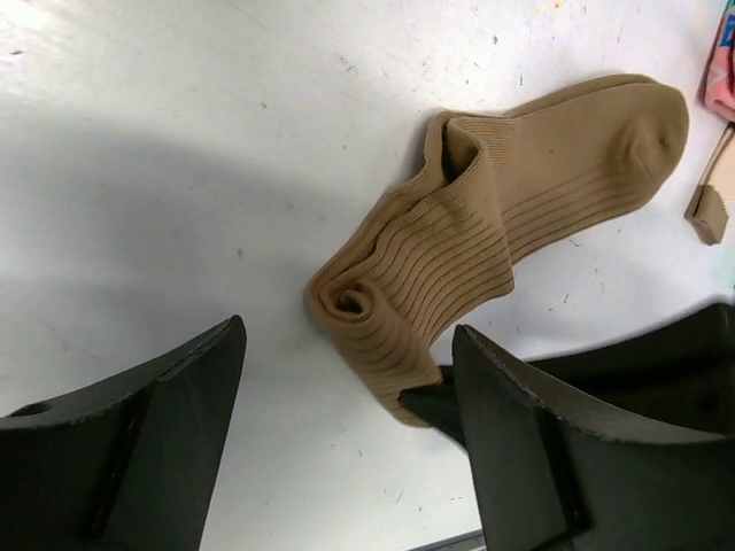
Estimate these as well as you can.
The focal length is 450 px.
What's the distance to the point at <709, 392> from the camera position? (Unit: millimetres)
About 124 millimetres from the camera.
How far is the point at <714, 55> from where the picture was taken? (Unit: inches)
Close to 11.7 inches.
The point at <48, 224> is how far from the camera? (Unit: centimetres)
Approximately 12.6 centimetres.
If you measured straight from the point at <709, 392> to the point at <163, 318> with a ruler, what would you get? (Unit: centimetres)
Approximately 16.8 centimetres.
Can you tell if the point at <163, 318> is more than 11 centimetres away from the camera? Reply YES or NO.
YES
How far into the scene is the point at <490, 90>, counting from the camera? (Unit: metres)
Roughly 0.202 metres from the viewpoint.
